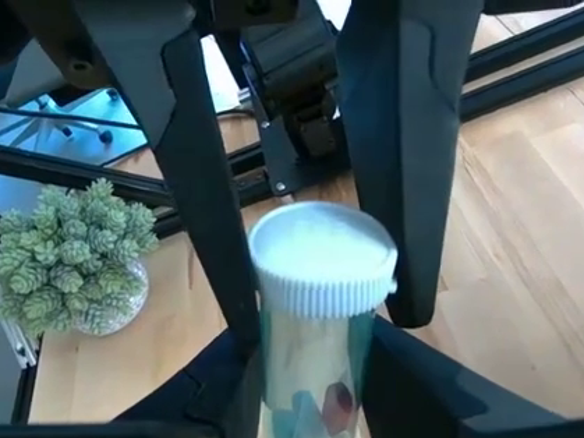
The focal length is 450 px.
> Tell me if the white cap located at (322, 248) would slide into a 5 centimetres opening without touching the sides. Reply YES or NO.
YES
